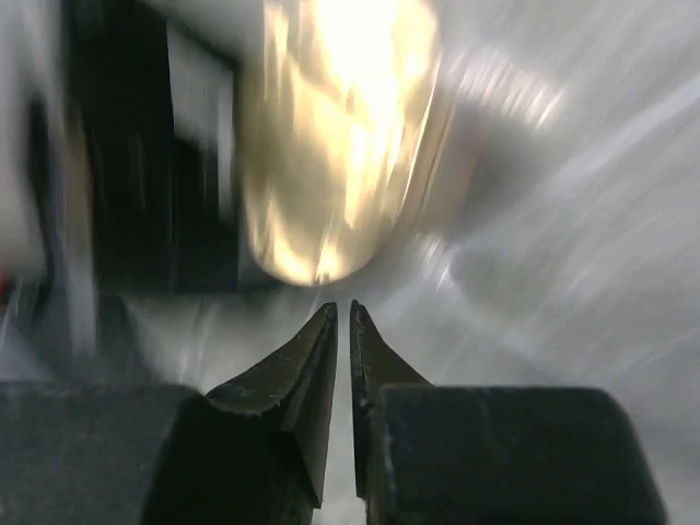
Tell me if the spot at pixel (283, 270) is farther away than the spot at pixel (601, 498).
Yes.
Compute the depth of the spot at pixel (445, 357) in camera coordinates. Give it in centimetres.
20.6 cm.
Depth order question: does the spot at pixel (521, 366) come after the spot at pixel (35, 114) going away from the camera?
Yes.
